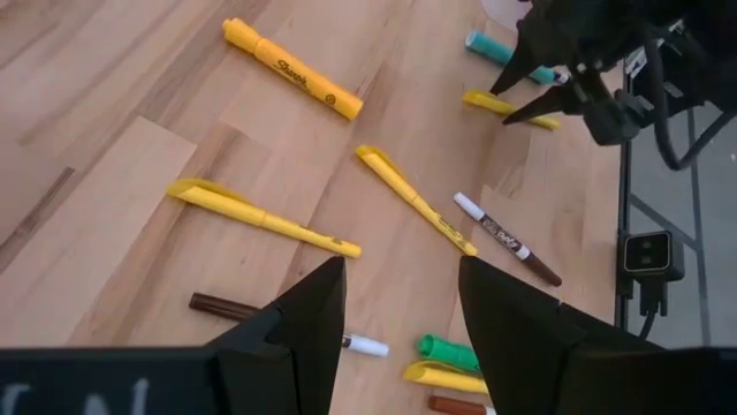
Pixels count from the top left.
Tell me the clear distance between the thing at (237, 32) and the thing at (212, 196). 9.9 cm
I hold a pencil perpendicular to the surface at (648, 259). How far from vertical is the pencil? 85 deg
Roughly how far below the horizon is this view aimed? 60 deg
